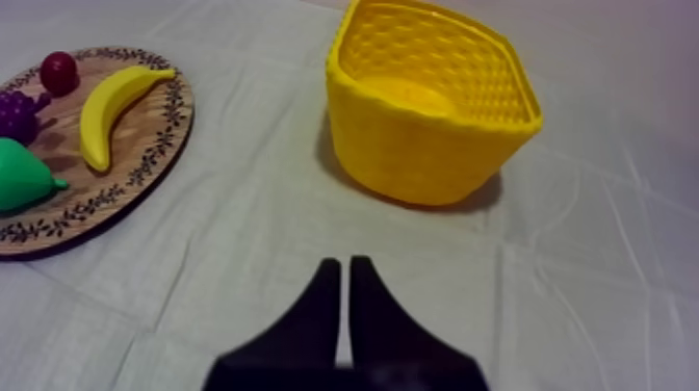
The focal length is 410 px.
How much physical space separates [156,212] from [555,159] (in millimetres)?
435

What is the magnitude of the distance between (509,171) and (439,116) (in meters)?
0.189

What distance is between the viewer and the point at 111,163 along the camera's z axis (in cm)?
30.8

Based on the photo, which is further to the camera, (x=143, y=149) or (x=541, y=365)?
(x=143, y=149)

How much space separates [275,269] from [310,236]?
4.1cm

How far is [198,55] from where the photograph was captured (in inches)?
17.44

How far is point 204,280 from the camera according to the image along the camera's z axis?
0.268m

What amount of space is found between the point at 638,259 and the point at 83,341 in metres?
0.525

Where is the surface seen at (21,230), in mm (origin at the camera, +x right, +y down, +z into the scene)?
(-274, 27, 240)

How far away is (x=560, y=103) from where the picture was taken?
55.1 cm

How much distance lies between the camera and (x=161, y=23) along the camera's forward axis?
0.484 metres

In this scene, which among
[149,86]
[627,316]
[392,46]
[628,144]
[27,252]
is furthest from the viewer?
[628,144]

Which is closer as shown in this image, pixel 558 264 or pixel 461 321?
pixel 461 321

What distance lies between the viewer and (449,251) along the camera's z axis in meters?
0.330

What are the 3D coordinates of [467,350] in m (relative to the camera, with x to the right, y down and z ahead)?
(0.078, 0.113, 0.274)

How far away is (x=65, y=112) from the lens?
0.342 meters

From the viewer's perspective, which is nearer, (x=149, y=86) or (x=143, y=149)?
(x=143, y=149)

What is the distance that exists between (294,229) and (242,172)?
2.88 inches

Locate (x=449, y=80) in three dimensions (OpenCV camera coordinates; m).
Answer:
(0.105, -0.138, 0.459)

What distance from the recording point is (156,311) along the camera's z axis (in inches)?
9.58

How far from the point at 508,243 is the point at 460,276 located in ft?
0.217

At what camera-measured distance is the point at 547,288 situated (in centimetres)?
32.5

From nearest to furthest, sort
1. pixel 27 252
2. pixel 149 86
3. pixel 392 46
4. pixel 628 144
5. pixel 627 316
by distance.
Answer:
pixel 27 252
pixel 627 316
pixel 149 86
pixel 392 46
pixel 628 144
